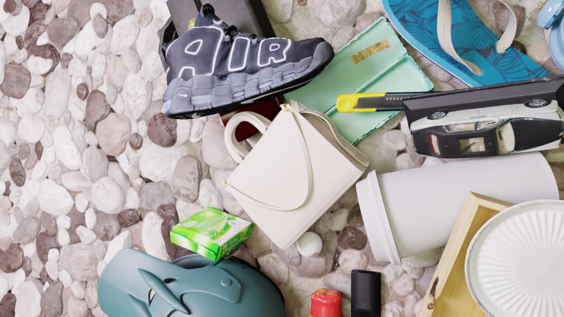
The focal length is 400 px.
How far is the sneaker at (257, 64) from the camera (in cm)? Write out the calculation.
Edge pixels: (166, 79), (333, 49)
True span across the view ≈ 24.0 cm
Span in pixels = √((333 - 166)² + (79 - 49)²) = 170 px
Distance from the camera = focal length × true span / span in pixels = 400 × 24.0 / 170 = 56.5 cm
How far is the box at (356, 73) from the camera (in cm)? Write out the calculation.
Edge pixels: (285, 98), (388, 22)
True span across the view ≈ 19.4 cm
Span in pixels = √((388 - 285)² + (98 - 22)²) = 128 px
Distance from the camera = focal length × true span / span in pixels = 400 × 19.4 / 128 = 60.6 cm
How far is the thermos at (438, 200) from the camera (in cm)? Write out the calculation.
Edge pixels: (364, 228), (546, 159)
True span across the view ≈ 25.4 cm
Span in pixels = √((546 - 364)² + (228 - 159)²) = 195 px
Distance from the camera = focal length × true span / span in pixels = 400 × 25.4 / 195 = 52.1 cm
